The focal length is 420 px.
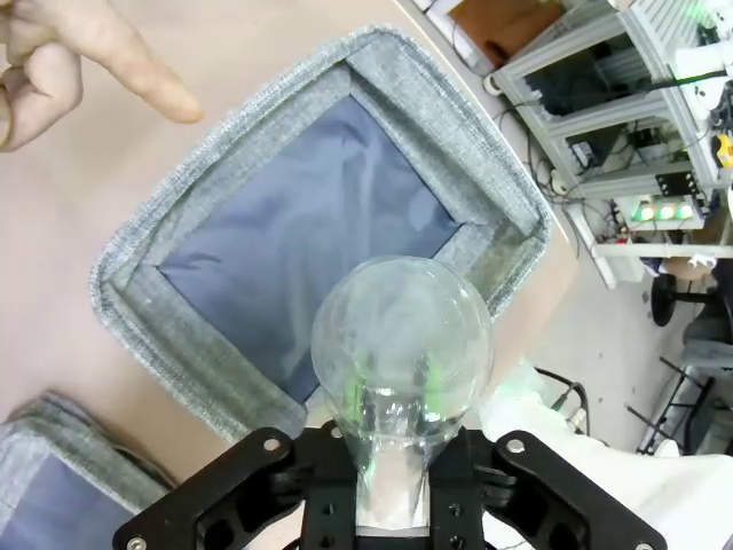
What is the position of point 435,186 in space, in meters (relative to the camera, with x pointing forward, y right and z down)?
(0.357, 0.058, -0.084)

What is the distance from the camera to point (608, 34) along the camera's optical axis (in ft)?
2.92

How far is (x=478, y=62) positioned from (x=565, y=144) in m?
0.45

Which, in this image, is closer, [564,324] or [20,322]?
[20,322]

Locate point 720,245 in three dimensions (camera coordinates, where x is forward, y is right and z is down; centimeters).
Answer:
(111.8, 126.9, -13.1)

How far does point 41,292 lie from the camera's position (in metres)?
0.25

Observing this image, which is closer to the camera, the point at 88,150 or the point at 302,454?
the point at 302,454

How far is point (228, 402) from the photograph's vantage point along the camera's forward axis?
290mm

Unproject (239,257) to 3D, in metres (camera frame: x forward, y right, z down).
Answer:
(0.303, -0.098, -0.019)

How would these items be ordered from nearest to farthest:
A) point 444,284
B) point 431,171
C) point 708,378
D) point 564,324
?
point 444,284 < point 431,171 < point 564,324 < point 708,378

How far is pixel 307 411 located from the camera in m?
0.33

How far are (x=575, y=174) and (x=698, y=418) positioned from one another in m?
1.50

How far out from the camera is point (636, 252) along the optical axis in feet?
4.90

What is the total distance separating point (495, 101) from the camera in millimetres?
1428

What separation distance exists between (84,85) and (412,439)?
1.114 feet

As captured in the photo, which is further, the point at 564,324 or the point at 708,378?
the point at 708,378

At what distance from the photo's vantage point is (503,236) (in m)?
0.36

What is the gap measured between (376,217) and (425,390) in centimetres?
26.2

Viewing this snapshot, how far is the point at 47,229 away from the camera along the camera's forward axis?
24.6cm

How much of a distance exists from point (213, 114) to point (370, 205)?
0.15 metres

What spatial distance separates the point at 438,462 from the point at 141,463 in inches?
11.19

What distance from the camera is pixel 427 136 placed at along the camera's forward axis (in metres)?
0.32

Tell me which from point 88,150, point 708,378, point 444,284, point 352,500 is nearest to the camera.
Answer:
point 352,500
